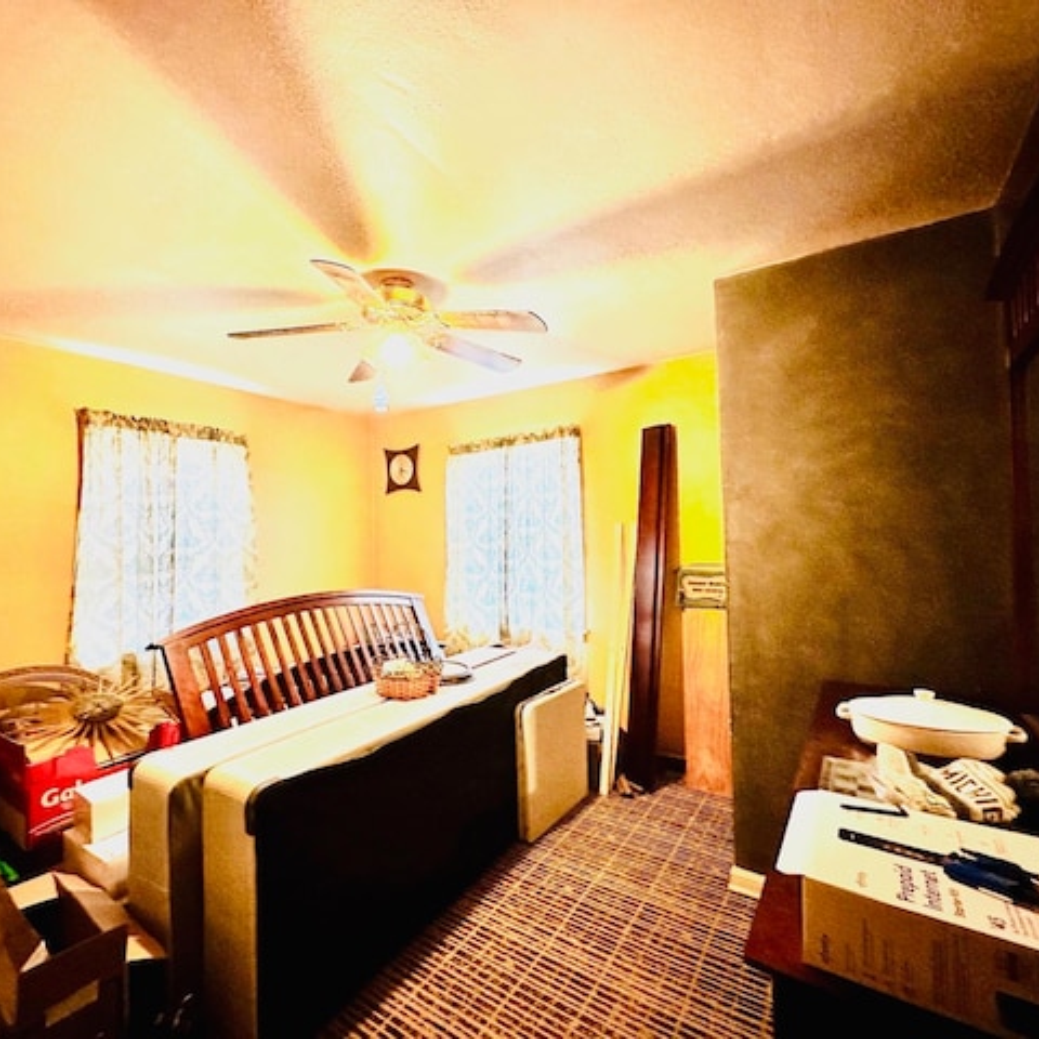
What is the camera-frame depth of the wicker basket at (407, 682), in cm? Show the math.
Opposite edges: (373, 680), (440, 680)
Physical span across the line of sight ≈ 26.8 cm
Apparent span = 440 - 373 = 67 px
Focal length ≈ 530 px
Depth = focal length * physical span / apparent span = 530 * 26.8 / 67 = 212.0 cm
